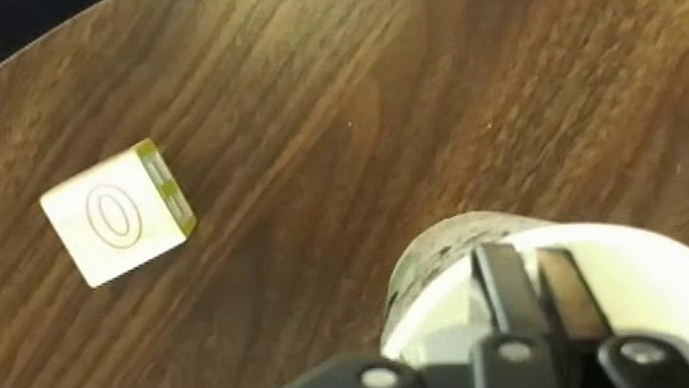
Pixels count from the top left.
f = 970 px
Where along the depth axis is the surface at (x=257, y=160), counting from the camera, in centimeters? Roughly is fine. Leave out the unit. 31
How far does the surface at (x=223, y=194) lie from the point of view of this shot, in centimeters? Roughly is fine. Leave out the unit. 31
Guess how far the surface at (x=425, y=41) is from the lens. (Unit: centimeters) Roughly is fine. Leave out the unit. 30
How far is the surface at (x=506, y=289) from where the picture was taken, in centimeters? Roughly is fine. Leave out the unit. 15
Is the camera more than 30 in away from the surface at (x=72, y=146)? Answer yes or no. no
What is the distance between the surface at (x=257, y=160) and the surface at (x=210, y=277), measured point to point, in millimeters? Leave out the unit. 41
